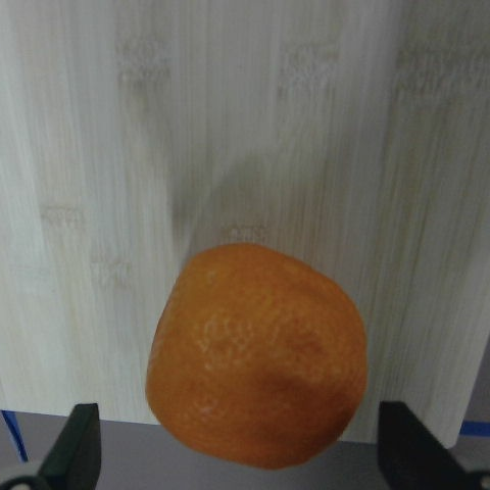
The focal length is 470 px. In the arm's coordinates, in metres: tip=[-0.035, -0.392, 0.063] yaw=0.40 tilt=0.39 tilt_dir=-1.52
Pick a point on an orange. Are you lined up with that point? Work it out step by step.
Orange: at (255, 375)
Where the gripper would land: (235, 416)
Gap right in the picture ≈ 0.006 m
Gap up in the picture ≈ 0.030 m
Picture right, in the arm's axes = (cos(yaw), sin(yaw)) = (cos(0.40), sin(0.40)) = (0.921, 0.389)
Picture up, in the arm's axes = (-sin(yaw), cos(yaw)) = (-0.389, 0.921)
Move = gap right × picture right + gap up × picture up = 0.006 × (0.921, 0.389) + 0.030 × (-0.389, 0.921) = (-0.006, 0.030) m
New position = tip + move = (-0.035, -0.392) + (-0.006, 0.030) = (-0.041, -0.362) m
Distance to move = √((-0.006)² + 0.030²) = 0.031 m
Lined up (within 0.02 m)? 0.031 ≥ 0.02, so no
